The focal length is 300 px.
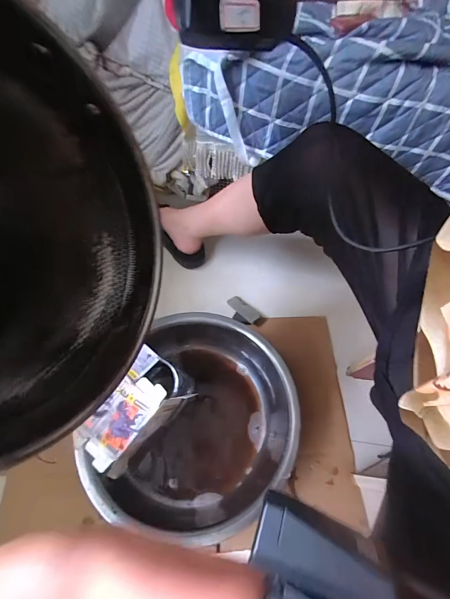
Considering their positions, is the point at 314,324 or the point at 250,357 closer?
the point at 250,357

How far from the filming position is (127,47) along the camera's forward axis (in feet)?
1.917

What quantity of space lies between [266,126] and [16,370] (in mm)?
543

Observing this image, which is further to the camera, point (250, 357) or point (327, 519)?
point (250, 357)

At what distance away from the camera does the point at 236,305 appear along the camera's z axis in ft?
2.321

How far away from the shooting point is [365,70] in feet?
1.544

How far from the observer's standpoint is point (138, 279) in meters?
0.387

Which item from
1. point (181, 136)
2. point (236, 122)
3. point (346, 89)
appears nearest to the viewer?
point (346, 89)

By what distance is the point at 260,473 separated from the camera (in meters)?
0.533

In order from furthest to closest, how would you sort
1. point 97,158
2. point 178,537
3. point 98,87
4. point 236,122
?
point 236,122
point 178,537
point 97,158
point 98,87

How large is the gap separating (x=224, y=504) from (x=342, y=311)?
464mm

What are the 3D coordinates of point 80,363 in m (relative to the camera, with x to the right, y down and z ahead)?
(-0.157, 0.071, 0.336)

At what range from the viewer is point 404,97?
48.9 cm

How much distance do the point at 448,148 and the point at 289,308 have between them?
0.436 meters

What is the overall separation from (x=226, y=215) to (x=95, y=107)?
1.150 feet

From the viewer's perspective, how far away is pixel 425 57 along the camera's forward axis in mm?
467

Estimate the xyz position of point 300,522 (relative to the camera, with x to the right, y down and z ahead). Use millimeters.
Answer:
(41, 119, 153)

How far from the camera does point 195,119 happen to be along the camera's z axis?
1.895ft

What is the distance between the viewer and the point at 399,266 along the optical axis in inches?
14.84

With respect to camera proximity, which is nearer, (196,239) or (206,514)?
(206,514)

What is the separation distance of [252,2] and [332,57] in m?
0.398

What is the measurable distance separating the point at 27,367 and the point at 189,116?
510 mm

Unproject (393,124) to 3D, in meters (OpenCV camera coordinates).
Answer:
(0.298, -0.306, 0.519)
